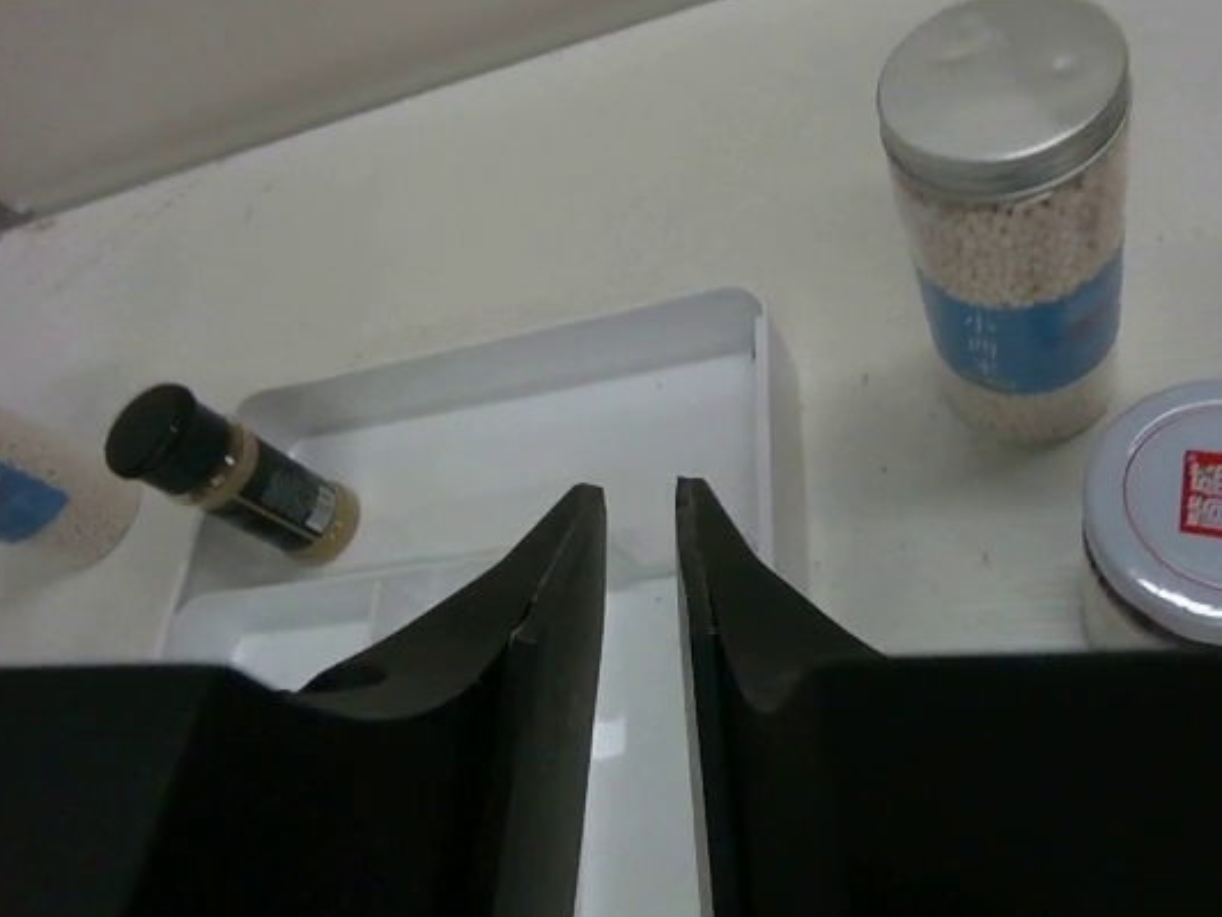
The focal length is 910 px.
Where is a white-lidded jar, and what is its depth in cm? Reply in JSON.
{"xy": [1004, 95], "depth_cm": 21.1}
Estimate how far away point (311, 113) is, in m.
0.645
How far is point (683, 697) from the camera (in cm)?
31.9
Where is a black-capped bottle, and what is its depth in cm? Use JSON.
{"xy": [173, 444], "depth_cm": 33.6}
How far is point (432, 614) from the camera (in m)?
0.091
